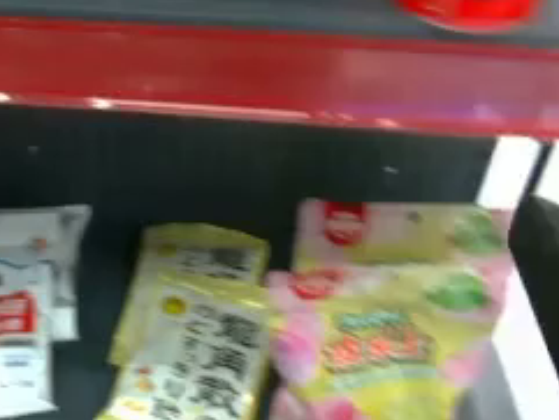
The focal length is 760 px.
Has the spot at pixel (418, 189) got more than 110 centimetres of space between it and the camera? True or false? False
quick check: the spot at pixel (462, 309) or the spot at pixel (165, 328) closer to cam? The spot at pixel (462, 309)
For the spot at pixel (15, 235) and the spot at pixel (504, 91), whose distance to the camera is larger? The spot at pixel (15, 235)
